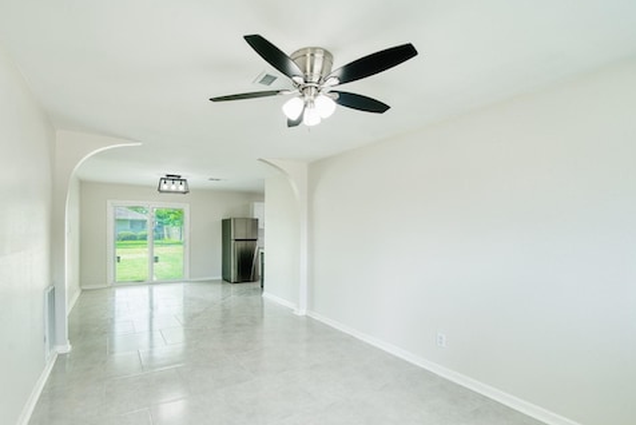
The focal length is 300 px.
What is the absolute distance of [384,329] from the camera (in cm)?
355

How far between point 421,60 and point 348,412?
8.04 ft

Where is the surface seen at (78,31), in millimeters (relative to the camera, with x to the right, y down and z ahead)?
(-1259, -939, 1478)

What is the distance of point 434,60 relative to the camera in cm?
201

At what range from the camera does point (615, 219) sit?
217 cm

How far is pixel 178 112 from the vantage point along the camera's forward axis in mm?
2586

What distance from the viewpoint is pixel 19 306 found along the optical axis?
1728mm

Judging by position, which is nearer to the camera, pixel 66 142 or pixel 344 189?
pixel 66 142

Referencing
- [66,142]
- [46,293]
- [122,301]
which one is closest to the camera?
[46,293]

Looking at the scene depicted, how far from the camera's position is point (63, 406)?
1975 mm

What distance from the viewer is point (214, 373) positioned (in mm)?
2680

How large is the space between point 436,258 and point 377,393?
4.43ft

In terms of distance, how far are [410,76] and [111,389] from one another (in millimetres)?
3336

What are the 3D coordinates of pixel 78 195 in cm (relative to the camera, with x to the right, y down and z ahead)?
(-499, -34, 567)

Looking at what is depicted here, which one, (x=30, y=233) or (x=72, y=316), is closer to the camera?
(x=30, y=233)

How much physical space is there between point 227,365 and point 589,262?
2979 mm

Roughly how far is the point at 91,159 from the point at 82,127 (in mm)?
1679

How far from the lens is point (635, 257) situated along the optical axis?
210 cm

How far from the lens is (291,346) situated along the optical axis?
3446 millimetres

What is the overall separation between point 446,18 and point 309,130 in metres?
1.76

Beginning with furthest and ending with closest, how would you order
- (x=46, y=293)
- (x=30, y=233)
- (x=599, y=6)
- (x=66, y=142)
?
(x=66, y=142) > (x=46, y=293) > (x=30, y=233) > (x=599, y=6)

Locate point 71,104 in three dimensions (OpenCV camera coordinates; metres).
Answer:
(-2.05, -0.89, 2.30)
